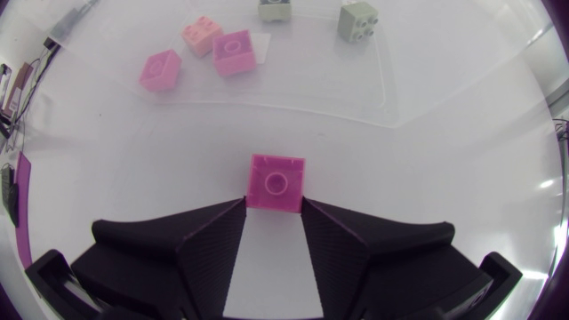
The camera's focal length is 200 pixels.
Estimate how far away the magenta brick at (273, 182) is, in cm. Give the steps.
Real size: about 3.0 cm
Opposite edges: (248, 180), (302, 186)
Apparent size = sqrt((302 - 248)^2 + (186 - 180)^2) = 54 px
Depth = focal length * real size / apparent size = 200 * 3.0 / 54 = 11.1 cm
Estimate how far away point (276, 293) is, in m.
0.11
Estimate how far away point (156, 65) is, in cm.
14.6
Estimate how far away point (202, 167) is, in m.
0.14
